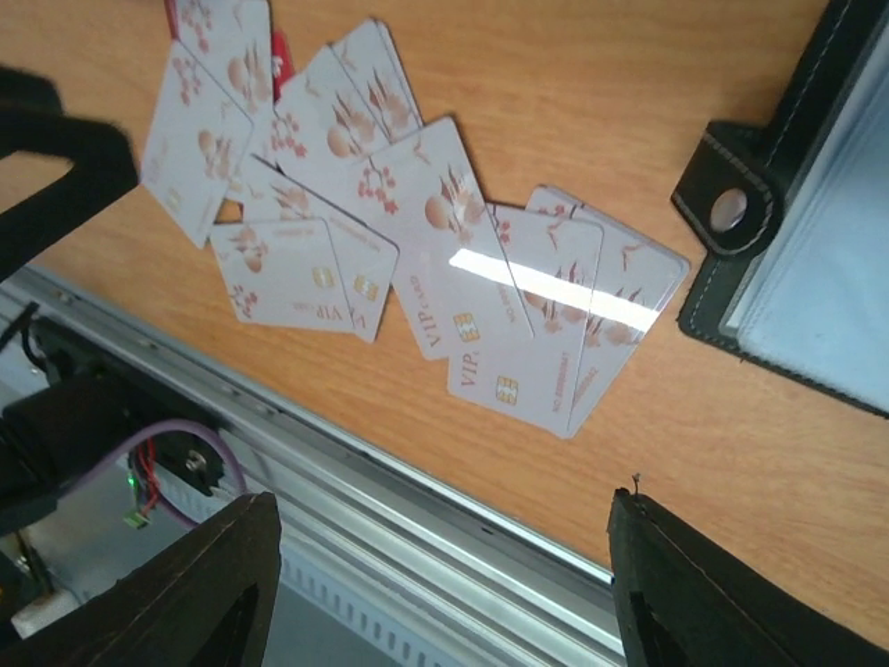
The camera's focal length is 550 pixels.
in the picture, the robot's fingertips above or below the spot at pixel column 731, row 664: Above
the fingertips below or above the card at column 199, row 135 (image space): Below
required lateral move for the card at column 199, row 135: Left
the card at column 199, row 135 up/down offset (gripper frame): 43 mm up
